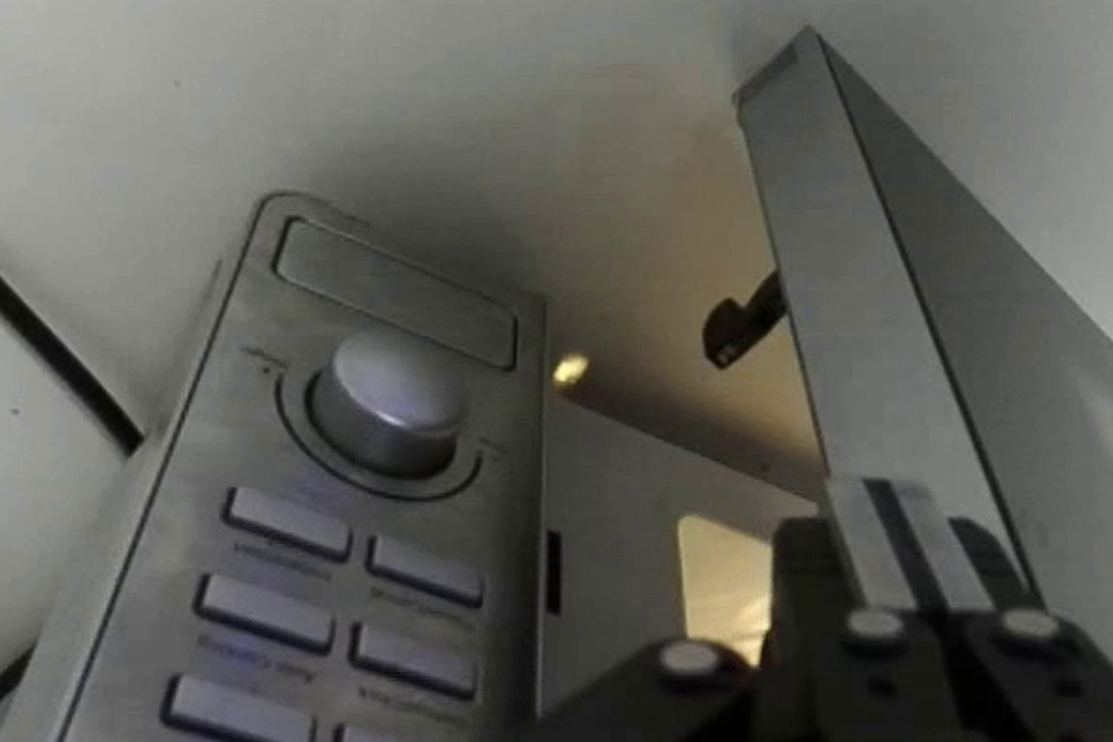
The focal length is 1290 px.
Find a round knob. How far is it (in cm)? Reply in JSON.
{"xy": [385, 399], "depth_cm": 25.6}
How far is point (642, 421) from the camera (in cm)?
38.1
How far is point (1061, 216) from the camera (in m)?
0.342
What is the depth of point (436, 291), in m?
0.314
